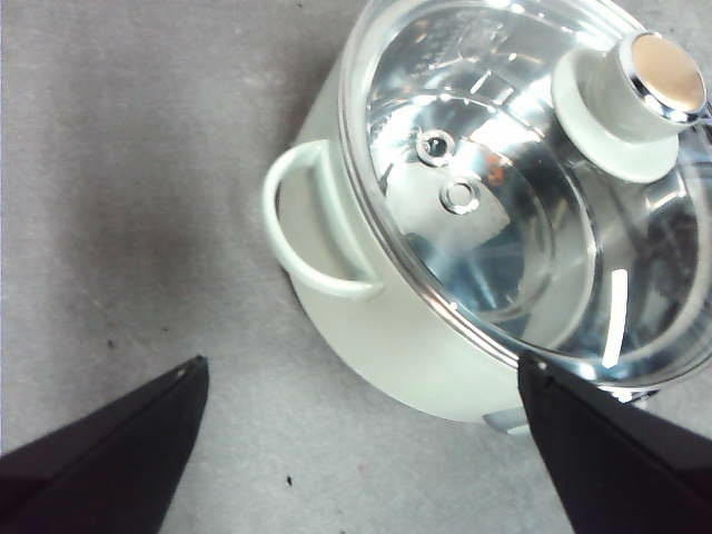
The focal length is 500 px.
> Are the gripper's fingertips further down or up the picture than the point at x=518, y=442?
Up
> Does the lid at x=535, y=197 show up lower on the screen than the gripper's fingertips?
No
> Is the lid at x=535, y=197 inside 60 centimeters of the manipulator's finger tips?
Yes
